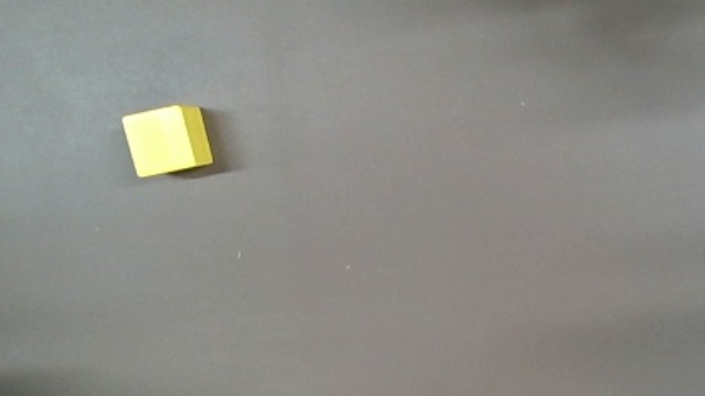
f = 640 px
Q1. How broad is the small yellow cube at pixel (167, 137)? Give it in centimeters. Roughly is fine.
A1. About 6 centimeters.

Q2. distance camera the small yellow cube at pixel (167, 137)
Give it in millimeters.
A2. About 508 millimeters.

